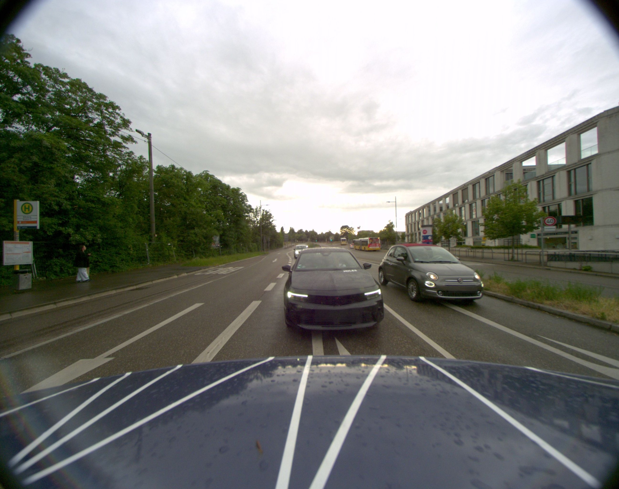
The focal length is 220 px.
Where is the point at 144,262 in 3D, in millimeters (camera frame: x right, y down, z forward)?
(-13397, 1259, 17538)

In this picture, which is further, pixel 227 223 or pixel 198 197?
pixel 227 223

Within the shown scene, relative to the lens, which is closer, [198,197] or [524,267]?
[524,267]

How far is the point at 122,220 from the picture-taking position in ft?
52.3

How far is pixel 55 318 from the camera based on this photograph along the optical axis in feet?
19.2

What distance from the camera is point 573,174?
2710cm

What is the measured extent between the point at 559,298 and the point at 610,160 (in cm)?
3355

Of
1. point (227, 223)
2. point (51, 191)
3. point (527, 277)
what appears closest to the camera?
point (51, 191)

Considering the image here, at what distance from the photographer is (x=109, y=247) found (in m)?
14.1

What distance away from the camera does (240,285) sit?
9.57 meters

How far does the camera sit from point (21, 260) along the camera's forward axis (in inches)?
312

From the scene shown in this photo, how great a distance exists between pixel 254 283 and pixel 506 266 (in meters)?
17.9

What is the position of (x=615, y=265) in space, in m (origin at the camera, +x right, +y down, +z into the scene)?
(15.10, 0.92, 10.77)

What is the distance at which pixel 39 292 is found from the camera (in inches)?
338

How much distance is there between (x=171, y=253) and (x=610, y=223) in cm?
4541

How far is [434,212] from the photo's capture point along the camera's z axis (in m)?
68.1

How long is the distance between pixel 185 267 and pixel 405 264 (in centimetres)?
1710

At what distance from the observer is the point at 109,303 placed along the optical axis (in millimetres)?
7447

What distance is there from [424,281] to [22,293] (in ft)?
43.6

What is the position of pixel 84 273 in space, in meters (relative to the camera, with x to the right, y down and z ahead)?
(-10.45, 1.24, 10.05)

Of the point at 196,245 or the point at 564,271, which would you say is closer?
the point at 564,271

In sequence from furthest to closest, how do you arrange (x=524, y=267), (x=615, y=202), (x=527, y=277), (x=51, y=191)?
(x=615, y=202) → (x=524, y=267) → (x=527, y=277) → (x=51, y=191)

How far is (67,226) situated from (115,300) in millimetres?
7648
